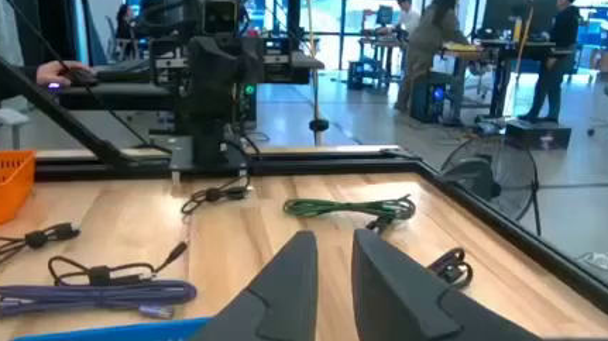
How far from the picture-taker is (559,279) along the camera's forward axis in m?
0.49

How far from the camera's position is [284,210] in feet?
2.06

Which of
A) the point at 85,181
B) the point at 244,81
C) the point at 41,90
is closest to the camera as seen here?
the point at 244,81

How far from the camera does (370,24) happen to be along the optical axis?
554.5 cm

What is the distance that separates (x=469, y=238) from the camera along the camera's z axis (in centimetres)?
57.7

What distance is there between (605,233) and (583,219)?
0.21m

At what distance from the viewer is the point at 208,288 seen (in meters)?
0.44

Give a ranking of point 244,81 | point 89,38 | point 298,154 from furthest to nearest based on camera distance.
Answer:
1. point 89,38
2. point 298,154
3. point 244,81

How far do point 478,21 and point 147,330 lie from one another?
19.412 ft

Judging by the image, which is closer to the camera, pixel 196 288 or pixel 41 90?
pixel 196 288

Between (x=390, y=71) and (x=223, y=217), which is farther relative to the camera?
(x=390, y=71)

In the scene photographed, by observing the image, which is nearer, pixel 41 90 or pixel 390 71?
pixel 41 90

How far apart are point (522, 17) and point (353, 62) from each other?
6.268 feet

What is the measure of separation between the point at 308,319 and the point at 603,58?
21.245 ft

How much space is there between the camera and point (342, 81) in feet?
19.52

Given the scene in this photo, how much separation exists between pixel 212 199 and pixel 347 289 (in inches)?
10.51

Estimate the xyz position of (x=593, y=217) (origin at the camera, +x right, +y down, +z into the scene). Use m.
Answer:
(1.844, 0.301, 2.941)

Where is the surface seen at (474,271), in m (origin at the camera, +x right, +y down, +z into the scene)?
(0.186, 0.110, 0.501)

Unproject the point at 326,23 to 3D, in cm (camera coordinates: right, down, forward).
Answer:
(27.4, -181.7, 565.4)

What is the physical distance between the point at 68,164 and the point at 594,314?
2.432 ft

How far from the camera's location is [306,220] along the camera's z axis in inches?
23.88

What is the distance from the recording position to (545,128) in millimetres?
4656

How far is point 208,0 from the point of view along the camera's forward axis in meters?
0.56
